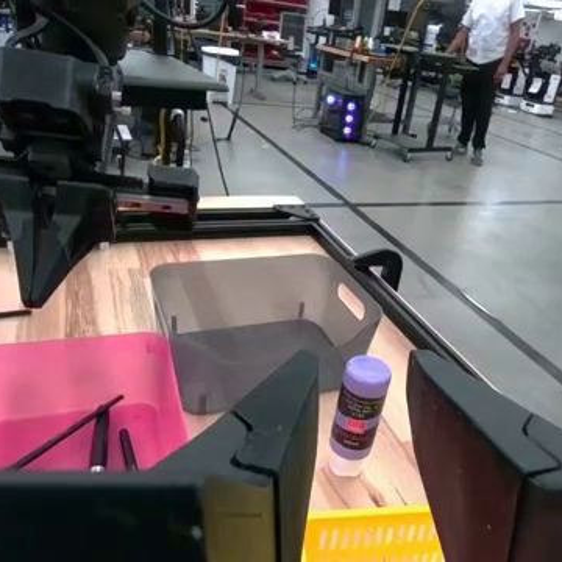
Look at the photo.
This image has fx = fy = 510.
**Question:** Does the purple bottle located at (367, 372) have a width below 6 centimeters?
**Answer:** yep

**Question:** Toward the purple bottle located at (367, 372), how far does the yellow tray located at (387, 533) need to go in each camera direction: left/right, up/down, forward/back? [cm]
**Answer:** 0.8 centimeters left, 9.0 centimeters up, 4.8 centimeters forward

